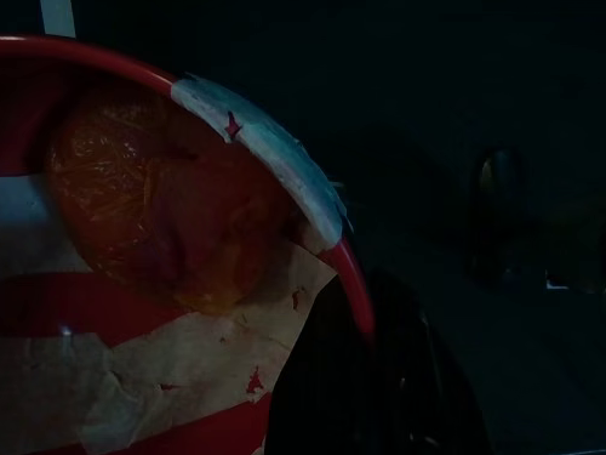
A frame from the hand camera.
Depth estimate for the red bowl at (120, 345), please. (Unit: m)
Looks like 0.144 metres.

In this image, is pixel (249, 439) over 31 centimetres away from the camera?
no

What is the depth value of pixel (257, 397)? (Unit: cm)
Roughly 13.5 centimetres from the viewpoint.

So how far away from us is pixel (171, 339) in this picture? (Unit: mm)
I'd estimate 143 millimetres.

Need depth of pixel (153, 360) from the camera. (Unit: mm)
143 millimetres.

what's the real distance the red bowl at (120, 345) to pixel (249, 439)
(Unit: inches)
The distance is about 1.8 inches.

